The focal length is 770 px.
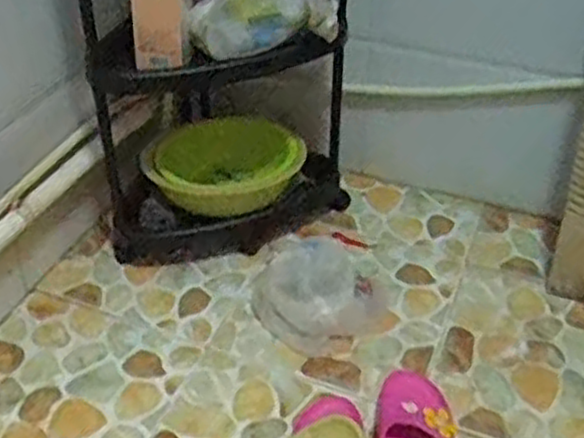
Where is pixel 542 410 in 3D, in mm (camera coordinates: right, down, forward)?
(316, 238, 1002)

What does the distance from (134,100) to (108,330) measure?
33.3 centimetres

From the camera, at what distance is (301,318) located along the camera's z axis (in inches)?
42.91

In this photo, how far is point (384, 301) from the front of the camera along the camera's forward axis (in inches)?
44.88

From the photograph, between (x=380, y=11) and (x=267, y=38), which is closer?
(x=267, y=38)

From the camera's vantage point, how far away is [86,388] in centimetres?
104.1

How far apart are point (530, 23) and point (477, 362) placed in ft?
1.511

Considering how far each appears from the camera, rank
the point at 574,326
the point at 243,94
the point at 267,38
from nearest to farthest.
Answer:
the point at 267,38, the point at 574,326, the point at 243,94

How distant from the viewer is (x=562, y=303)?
3.662ft

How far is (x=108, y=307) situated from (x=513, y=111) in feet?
2.246

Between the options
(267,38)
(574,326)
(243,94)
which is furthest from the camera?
(243,94)

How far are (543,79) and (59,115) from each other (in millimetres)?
695

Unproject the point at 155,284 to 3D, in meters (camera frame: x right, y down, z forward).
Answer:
(-0.207, 0.097, 1.190)

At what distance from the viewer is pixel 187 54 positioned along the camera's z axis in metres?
1.029

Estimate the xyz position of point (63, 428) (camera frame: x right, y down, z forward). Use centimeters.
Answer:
(-28.6, 25.9, 100.4)

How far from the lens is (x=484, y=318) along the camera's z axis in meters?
1.116

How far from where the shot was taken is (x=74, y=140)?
111.9 cm

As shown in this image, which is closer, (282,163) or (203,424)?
(203,424)

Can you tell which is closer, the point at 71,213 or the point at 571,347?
the point at 571,347

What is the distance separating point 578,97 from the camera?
1080 mm

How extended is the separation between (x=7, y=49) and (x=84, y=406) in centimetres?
47.0

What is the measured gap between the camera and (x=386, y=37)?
1206 millimetres

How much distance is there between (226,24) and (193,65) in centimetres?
8.5
